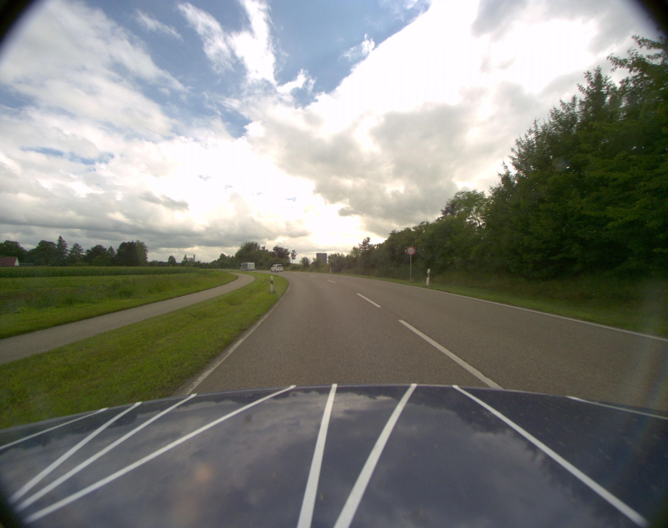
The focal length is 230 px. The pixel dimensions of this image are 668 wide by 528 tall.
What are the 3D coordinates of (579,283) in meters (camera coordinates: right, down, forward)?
(10.20, 0.69, 9.80)

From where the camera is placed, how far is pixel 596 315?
705 centimetres

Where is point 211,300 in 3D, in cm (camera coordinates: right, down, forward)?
(-646, 179, 1221)

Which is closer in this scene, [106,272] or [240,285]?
[240,285]

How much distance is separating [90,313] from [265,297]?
6.77 m

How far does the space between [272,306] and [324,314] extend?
9.50 ft

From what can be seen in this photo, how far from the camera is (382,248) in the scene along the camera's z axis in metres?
29.4

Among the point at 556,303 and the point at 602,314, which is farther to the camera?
the point at 556,303

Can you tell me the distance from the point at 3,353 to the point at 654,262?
19.3 metres

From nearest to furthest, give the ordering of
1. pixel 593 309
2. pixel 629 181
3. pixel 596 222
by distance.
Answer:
pixel 629 181, pixel 593 309, pixel 596 222

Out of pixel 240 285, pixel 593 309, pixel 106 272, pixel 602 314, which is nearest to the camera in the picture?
pixel 602 314

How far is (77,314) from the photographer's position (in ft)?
29.6

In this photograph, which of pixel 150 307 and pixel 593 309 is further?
pixel 150 307

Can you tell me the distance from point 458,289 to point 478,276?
6.89ft

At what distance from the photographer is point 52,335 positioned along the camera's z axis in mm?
6809

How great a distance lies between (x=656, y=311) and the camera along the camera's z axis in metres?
6.70

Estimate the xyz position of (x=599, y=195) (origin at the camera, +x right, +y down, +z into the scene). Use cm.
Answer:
(938, -252, 831)

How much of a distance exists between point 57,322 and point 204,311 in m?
4.28

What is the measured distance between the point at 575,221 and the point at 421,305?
630 cm

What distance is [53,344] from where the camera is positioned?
234 inches

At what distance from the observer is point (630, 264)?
8.29 m

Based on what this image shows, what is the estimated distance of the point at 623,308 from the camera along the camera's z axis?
7331mm

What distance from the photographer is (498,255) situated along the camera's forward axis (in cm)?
1241
